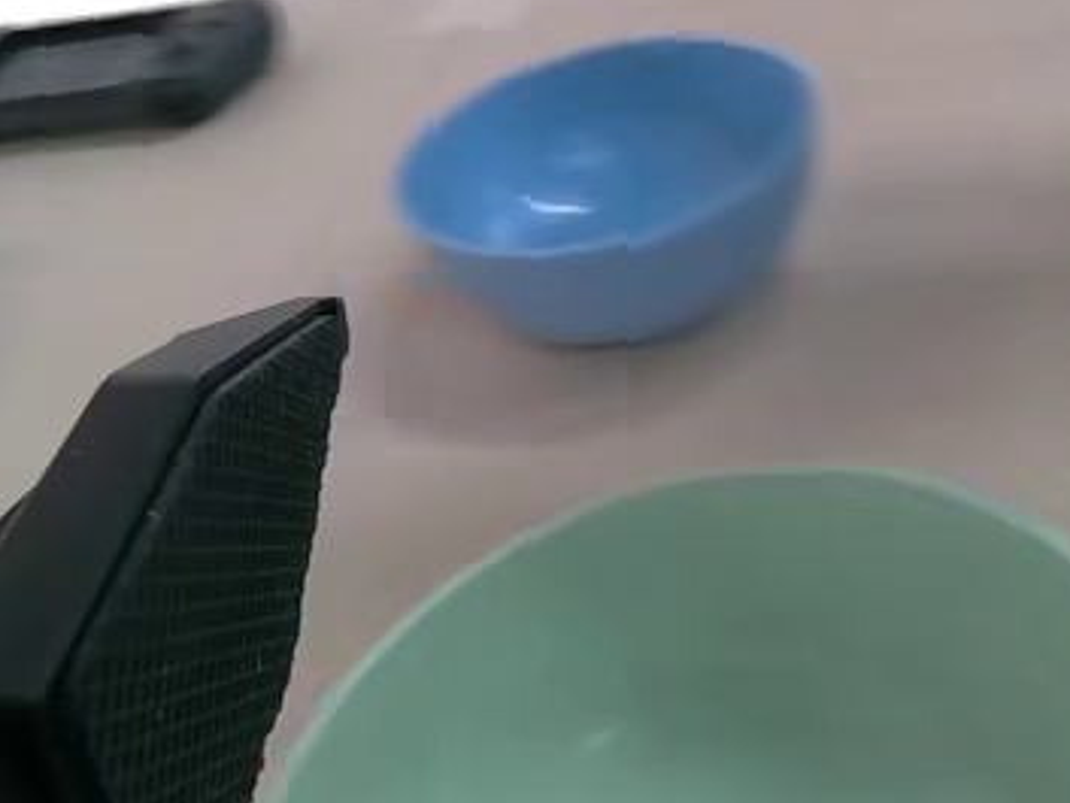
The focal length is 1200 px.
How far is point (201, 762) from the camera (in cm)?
7.0
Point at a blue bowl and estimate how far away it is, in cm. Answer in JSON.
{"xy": [604, 195], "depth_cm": 42.7}
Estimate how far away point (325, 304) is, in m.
0.100
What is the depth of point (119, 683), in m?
0.061
